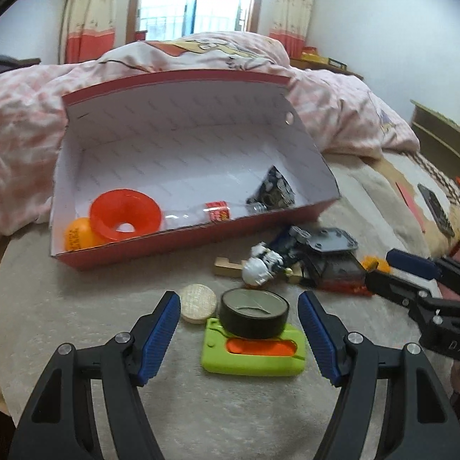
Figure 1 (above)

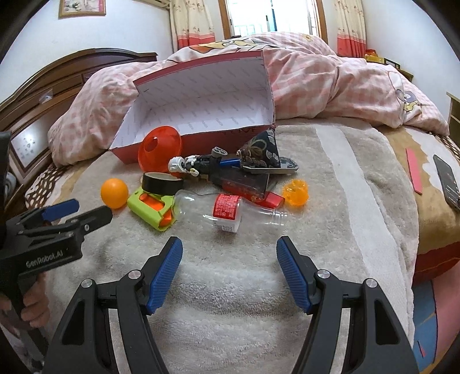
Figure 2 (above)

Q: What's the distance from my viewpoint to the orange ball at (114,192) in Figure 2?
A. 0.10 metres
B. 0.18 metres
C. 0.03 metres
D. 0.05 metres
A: B. 0.18 metres
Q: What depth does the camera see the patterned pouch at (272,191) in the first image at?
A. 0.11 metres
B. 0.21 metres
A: B. 0.21 metres
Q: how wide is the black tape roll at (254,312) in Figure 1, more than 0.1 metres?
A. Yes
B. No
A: B. No
